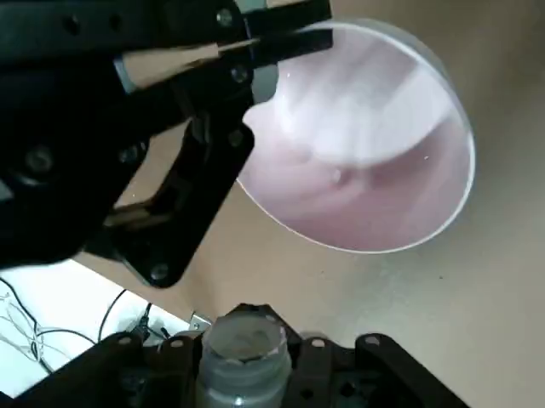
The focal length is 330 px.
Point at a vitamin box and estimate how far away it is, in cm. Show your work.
Position in the image: (243, 344)
Endpoints: (202, 357), (289, 357)
Size in the image = 289 − 202 = 87 px
True size ≈ 2.6 cm
Depth = focal length × true size ÷ size in the image = 330 × 2.6 ÷ 87 = 9.9 cm
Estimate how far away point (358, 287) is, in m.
0.43
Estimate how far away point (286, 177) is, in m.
0.21
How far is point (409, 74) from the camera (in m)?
0.16
